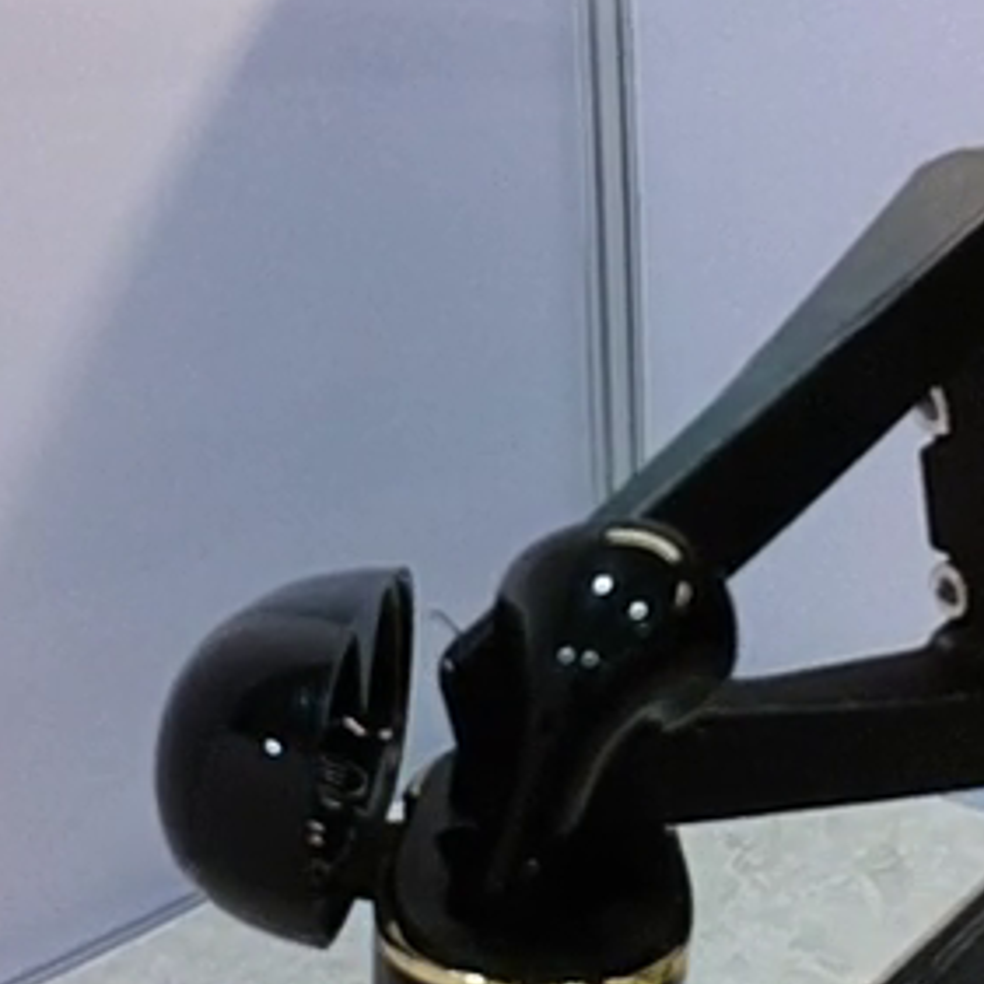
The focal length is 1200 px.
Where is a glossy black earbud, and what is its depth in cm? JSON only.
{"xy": [285, 716], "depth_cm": 7.3}
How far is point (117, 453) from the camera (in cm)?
62.9
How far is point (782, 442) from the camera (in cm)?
9.3
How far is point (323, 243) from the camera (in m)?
0.71
